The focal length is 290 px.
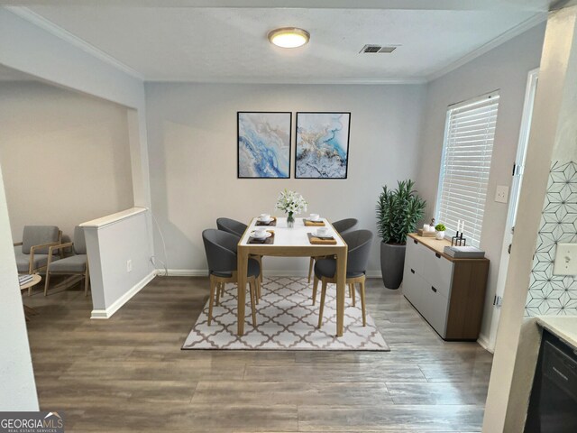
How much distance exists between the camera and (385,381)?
7.04 ft

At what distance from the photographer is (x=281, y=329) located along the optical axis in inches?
110

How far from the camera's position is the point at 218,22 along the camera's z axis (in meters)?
2.15

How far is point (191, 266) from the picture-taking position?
4.16 m

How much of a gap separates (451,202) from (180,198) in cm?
341

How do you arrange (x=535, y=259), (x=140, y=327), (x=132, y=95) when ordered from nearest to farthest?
(x=535, y=259)
(x=140, y=327)
(x=132, y=95)

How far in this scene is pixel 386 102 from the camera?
3.75m

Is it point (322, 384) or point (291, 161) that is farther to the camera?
point (291, 161)

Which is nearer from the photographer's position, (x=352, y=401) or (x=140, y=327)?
(x=352, y=401)

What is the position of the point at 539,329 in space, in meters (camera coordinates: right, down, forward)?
(1.10, 0.49, 1.25)

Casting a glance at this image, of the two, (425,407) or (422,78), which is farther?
(422,78)

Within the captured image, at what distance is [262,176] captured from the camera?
390 centimetres

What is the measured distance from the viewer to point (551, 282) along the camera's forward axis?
123cm

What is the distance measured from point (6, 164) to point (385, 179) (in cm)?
509

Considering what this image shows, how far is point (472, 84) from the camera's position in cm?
280

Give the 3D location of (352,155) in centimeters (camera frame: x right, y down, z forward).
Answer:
(86, -82, 386)

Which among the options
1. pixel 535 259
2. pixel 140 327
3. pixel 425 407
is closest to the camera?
pixel 535 259

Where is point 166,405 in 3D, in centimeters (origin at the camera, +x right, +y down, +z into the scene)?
(-82, 126, 192)

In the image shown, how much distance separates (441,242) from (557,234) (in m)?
1.98

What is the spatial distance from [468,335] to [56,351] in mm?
3628

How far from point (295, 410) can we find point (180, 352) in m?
1.13

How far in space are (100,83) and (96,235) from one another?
1523 mm

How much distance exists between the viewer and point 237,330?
8.96 ft
